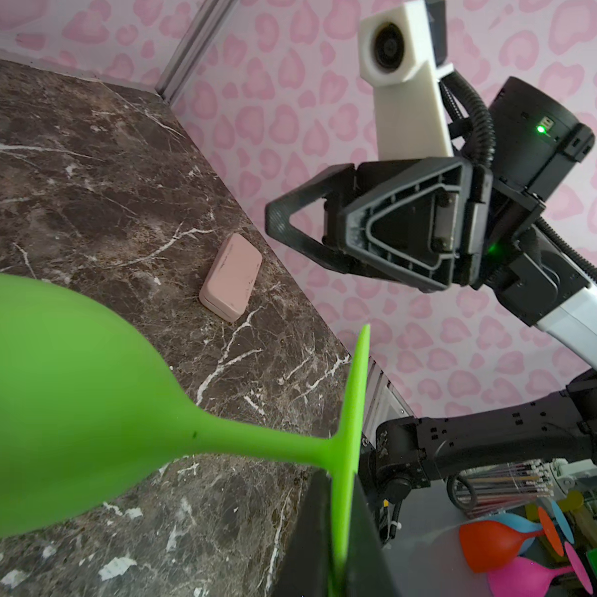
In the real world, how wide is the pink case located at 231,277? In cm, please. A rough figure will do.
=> around 7 centimetres
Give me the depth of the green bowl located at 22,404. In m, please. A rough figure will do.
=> around 0.09 metres
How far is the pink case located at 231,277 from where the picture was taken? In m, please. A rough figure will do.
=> around 0.52 metres
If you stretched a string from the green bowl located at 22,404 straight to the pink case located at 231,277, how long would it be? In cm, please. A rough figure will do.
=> around 45 centimetres
